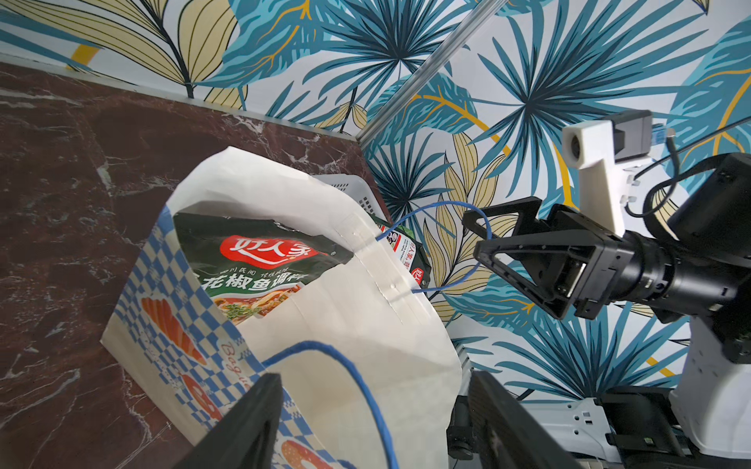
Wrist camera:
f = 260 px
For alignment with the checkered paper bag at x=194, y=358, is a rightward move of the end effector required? No.
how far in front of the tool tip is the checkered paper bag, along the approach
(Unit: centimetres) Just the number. 7
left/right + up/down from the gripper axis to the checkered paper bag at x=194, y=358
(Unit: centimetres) left 14 / down 8
